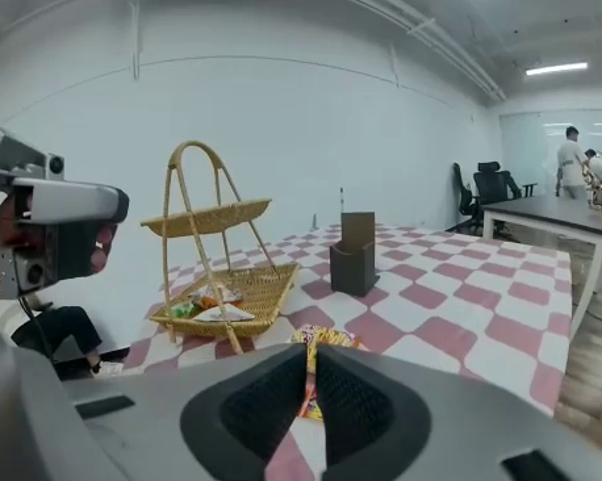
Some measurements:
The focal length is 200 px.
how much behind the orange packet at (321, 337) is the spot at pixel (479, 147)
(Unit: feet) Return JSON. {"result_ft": 8.6}
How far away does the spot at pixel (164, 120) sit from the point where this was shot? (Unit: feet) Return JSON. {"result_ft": 3.6}
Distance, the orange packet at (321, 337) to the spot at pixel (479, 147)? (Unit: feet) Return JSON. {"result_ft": 15.6}
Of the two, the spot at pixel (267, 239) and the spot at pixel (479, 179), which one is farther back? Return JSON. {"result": "spot at pixel (479, 179)"}
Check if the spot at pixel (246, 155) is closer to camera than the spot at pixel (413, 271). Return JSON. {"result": false}
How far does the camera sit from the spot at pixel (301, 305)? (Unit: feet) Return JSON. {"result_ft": 1.3}
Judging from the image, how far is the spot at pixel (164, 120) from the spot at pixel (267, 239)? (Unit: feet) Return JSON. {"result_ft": 3.7}
